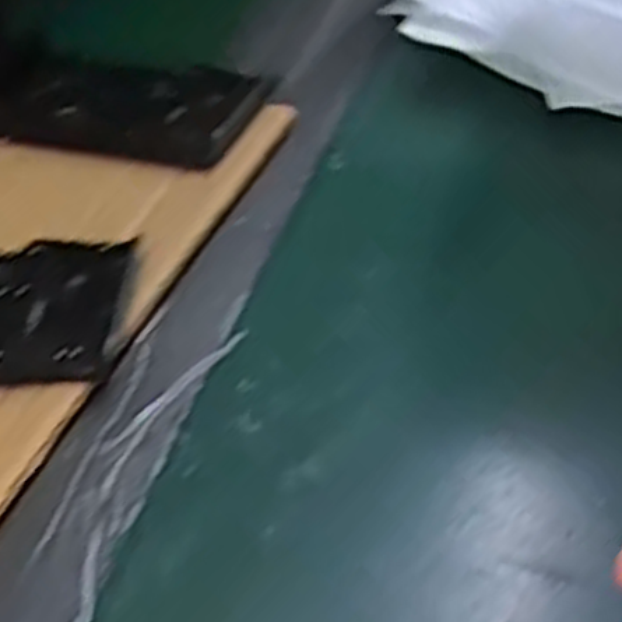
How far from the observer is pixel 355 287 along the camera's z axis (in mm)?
494

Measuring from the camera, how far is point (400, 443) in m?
0.418

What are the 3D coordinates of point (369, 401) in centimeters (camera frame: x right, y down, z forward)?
(2.3, 3.6, 43.8)

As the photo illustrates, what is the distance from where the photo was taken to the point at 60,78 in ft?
1.958

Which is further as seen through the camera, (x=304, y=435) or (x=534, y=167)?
(x=534, y=167)

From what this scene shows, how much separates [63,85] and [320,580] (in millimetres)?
329

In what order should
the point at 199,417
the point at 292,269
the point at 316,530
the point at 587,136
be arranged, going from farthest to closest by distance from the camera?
1. the point at 587,136
2. the point at 292,269
3. the point at 199,417
4. the point at 316,530

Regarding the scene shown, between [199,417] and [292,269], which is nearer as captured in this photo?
[199,417]

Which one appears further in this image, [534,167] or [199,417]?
[534,167]

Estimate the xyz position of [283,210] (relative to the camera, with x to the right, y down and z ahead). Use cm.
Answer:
(-1.3, -4.6, 52.0)

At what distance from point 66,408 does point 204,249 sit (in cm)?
11.7

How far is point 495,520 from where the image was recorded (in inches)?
15.52

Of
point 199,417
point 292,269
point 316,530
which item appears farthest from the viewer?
point 292,269

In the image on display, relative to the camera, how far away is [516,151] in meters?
0.573

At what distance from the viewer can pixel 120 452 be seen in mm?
421

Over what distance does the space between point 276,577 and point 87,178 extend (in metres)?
0.245

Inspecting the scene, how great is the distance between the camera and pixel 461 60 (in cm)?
58.9

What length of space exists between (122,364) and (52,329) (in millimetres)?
30

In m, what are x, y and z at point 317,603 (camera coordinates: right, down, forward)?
(0.002, 0.098, 0.369)

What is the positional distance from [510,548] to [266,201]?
0.215 meters

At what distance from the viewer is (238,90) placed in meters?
0.577

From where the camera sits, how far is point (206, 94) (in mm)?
575

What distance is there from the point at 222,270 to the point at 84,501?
132mm
